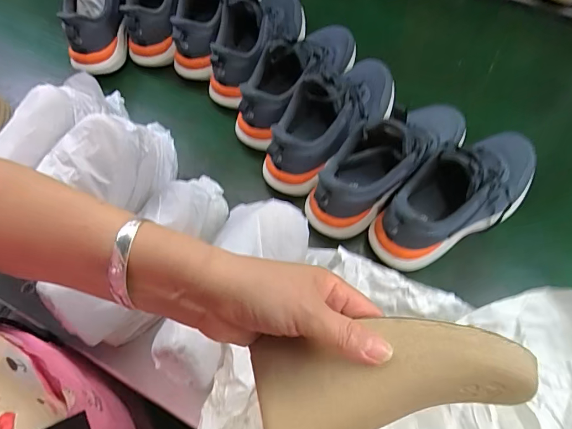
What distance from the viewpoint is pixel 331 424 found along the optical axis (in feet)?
0.762

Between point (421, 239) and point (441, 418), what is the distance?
0.206 m

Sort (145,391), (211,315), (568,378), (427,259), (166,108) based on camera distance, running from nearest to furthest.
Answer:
(211,315) < (568,378) < (145,391) < (427,259) < (166,108)

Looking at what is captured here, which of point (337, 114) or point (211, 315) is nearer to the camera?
point (211, 315)

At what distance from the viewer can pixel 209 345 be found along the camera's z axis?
363 millimetres

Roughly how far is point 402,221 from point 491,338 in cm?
25.6

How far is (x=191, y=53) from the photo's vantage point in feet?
2.344

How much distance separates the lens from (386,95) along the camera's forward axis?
659mm

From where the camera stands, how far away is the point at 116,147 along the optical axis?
1.643ft

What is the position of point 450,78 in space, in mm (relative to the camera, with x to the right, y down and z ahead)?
(327, -272, 777)

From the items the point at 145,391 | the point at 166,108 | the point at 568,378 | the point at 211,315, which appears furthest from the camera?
the point at 166,108

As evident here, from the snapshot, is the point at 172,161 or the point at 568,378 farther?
the point at 172,161

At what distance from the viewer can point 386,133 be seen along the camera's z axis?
521 millimetres

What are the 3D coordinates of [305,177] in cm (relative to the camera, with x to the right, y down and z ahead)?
(3.0, -5.6, 58.9)

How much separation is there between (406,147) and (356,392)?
1.189 ft

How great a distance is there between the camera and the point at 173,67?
751 millimetres

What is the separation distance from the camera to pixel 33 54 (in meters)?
0.996

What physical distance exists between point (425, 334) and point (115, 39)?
0.754m

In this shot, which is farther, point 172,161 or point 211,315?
point 172,161

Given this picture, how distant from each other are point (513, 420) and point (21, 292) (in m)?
0.603

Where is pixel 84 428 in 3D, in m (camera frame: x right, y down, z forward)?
(-0.185, 0.197, 0.358)

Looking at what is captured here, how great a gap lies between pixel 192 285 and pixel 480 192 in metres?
0.406

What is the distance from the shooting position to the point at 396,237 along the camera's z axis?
20.00 inches
